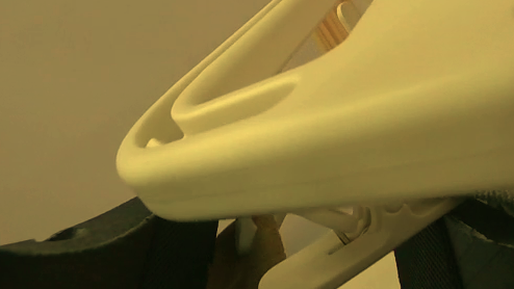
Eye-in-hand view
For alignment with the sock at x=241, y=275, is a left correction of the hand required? Yes.
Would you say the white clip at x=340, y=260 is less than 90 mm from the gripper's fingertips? Yes.
